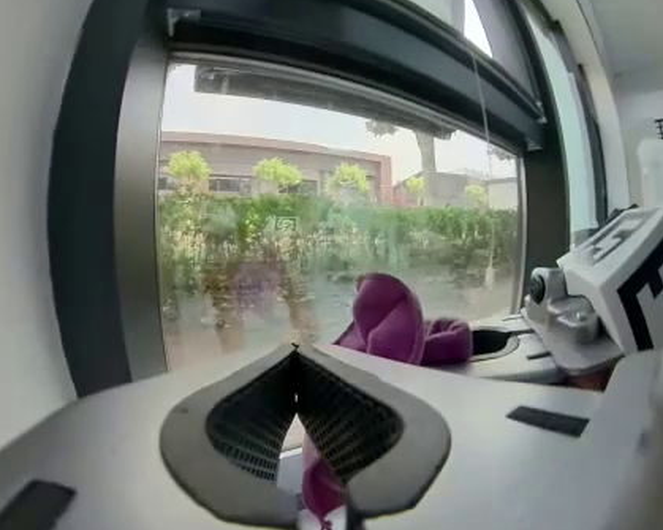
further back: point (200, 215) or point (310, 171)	Point (310, 171).
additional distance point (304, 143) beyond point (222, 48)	4.0 inches.
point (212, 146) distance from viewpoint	9.0 inches.
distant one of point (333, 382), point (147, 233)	Point (147, 233).
